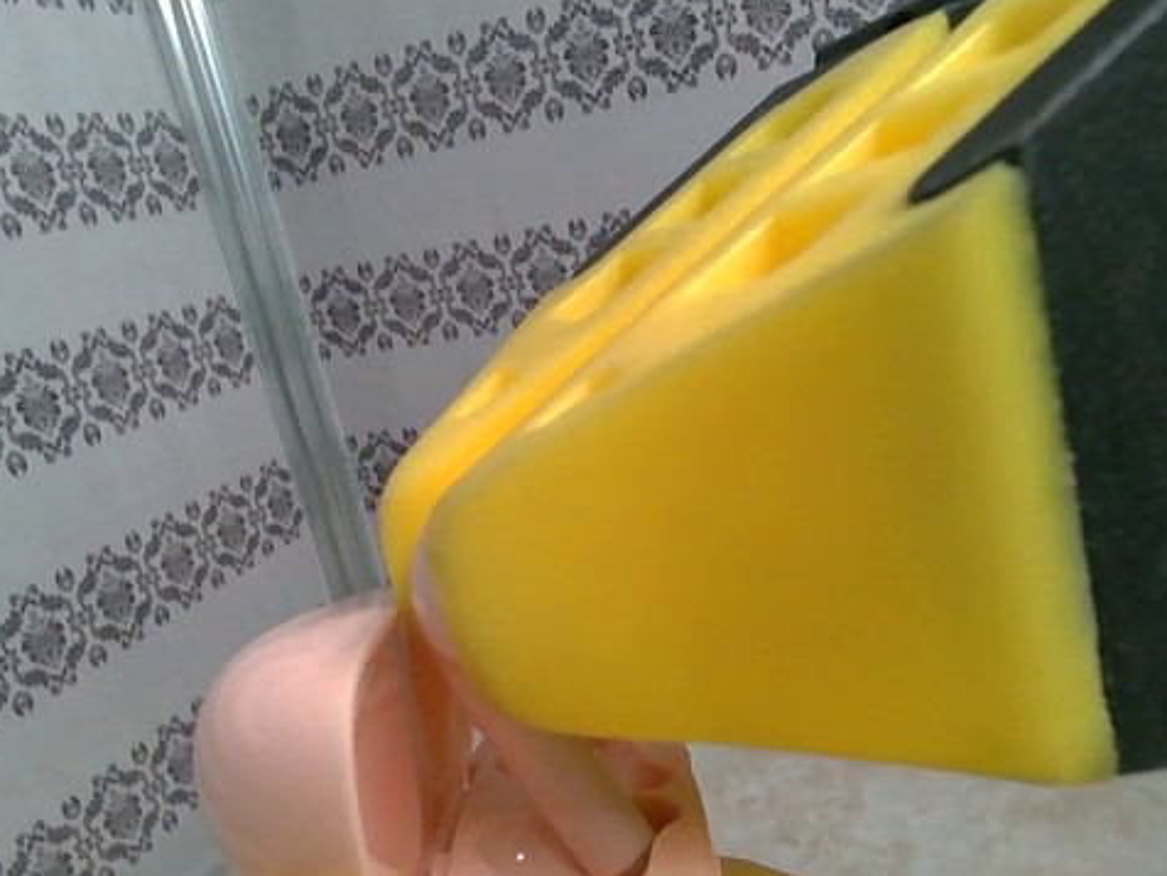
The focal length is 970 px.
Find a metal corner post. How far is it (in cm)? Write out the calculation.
Pixel: (351, 545)
Opposite edges: (234, 279), (292, 262)
Size in pixels = √((292 − 234)² + (279 − 262)²) = 60 px
Actual size ≈ 4.8 cm
Distance from the camera = focal length × actual size / size in pixels = 970 × 4.8 / 60 = 77.6 cm
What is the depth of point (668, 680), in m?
0.058
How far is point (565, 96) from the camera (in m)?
0.638
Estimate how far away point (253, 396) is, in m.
0.772
